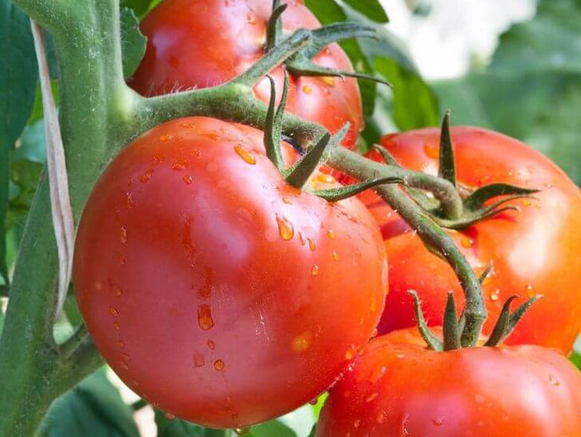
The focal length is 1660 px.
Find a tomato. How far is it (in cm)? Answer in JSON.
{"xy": [222, 277], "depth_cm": 36.0}
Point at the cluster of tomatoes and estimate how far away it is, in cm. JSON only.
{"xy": [347, 313], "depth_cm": 37.2}
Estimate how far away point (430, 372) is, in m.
0.39
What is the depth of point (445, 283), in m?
0.41
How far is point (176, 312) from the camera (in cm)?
36.1
